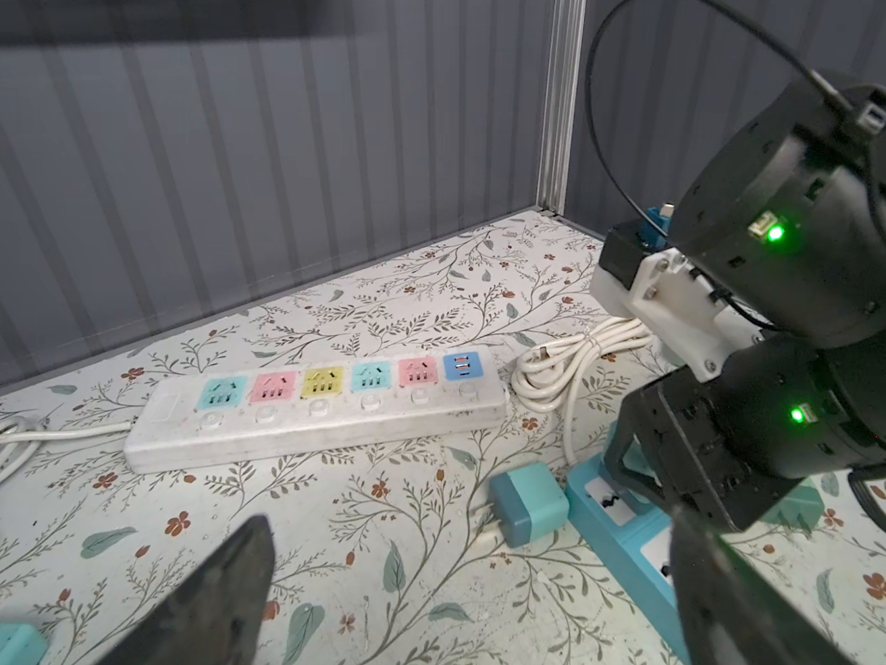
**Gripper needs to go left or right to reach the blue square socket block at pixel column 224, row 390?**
Looks like left.

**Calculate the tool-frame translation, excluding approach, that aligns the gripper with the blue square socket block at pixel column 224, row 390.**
Move the gripper 21.0 centimetres to the left and 16.9 centimetres down.

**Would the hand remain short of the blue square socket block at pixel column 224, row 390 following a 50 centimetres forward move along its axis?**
no

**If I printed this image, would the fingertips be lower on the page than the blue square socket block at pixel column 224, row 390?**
Yes.

